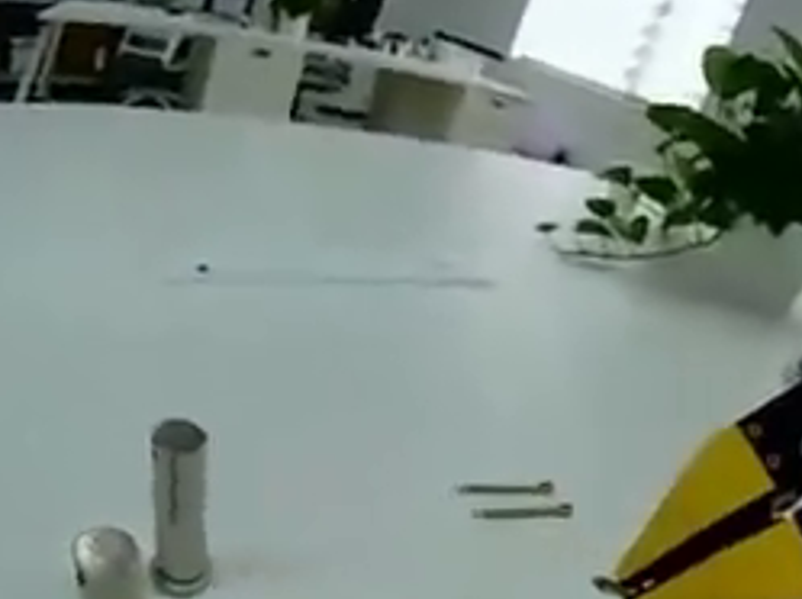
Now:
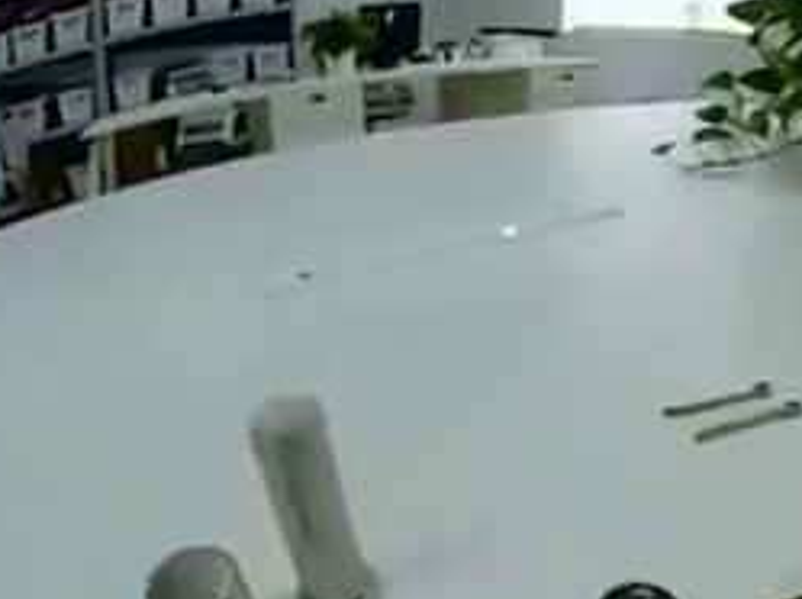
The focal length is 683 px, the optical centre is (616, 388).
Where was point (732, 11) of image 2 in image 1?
[653, 112]
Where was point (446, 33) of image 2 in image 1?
[400, 26]
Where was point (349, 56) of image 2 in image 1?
[304, 20]
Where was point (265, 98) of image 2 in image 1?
[214, 36]
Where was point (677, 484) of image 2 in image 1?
[456, 548]
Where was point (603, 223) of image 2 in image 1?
[469, 290]
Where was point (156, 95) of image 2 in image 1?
out of view
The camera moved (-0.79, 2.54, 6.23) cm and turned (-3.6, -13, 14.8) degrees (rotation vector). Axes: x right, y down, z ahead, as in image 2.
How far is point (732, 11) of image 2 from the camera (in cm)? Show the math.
Same point in image 1: (653, 112)
Lens distortion: too large to triangulate
Depth by eye ≈ 74.4 cm
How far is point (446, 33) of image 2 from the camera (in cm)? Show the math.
Same point in image 1: (400, 26)
Lens distortion: too large to triangulate
Depth by eye ≈ 499.6 cm
